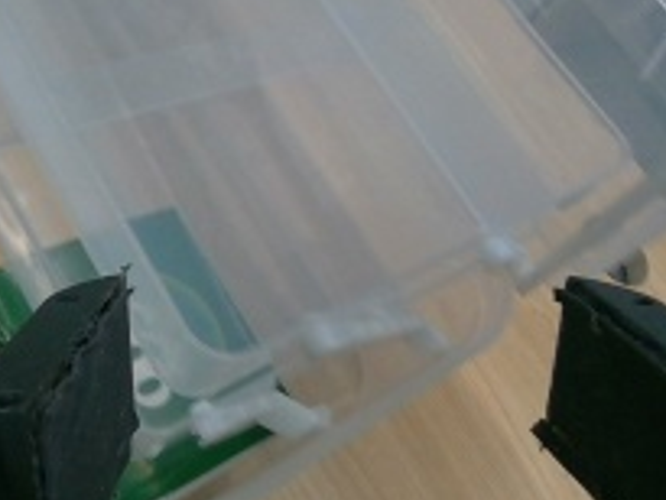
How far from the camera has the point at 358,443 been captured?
1.054 feet

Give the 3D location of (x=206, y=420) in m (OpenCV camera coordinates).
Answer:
(-0.034, 0.046, 0.188)

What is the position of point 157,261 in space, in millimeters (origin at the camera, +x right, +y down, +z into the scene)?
(-57, 4, 225)

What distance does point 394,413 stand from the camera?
1.099 ft

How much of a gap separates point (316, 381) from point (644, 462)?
0.25m

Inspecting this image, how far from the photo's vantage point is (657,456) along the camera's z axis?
0.08 meters

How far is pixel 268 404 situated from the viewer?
0.20 m

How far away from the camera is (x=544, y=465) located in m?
0.36

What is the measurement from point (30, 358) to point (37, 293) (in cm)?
13.8

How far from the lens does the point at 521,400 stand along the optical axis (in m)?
0.37

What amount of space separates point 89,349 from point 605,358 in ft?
0.21

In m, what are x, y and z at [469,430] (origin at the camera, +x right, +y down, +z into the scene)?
(0.067, 0.089, 0.351)

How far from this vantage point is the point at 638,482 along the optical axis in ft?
0.27

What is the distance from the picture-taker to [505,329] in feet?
1.29

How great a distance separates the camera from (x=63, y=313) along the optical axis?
8.7 cm
